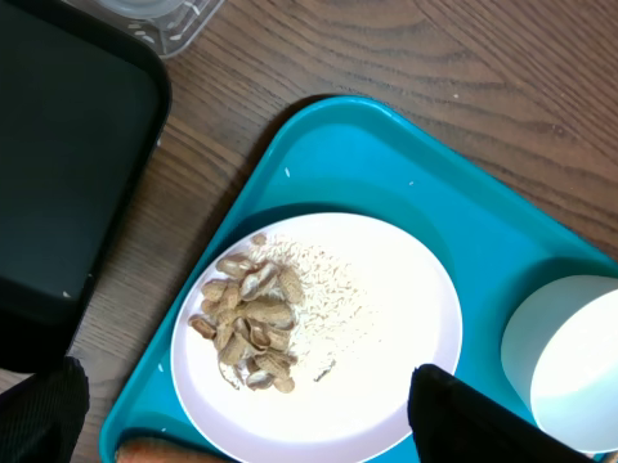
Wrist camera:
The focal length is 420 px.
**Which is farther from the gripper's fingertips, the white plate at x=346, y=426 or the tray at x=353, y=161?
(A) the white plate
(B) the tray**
A

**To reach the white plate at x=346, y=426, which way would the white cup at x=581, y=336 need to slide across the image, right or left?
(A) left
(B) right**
A

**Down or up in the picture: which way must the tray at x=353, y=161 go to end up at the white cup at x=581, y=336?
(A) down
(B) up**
A

